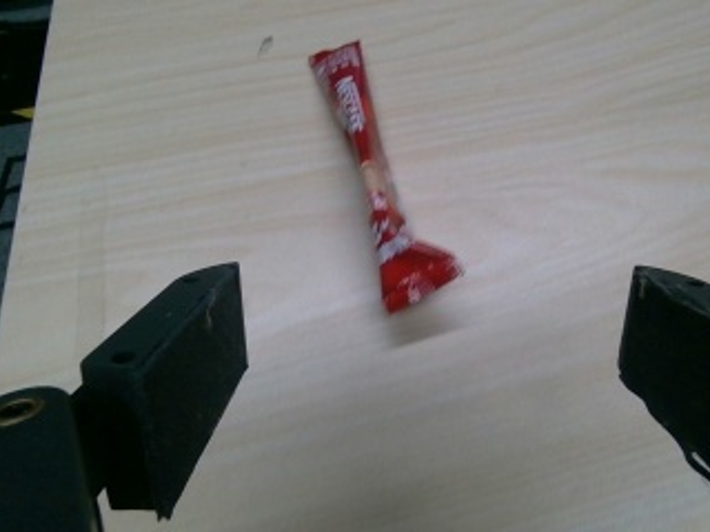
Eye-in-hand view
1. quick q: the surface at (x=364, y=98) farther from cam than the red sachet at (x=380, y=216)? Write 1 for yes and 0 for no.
1
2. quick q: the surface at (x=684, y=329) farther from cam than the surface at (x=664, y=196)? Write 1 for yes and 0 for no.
0
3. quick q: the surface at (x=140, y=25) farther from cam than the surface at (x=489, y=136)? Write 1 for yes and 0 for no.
1
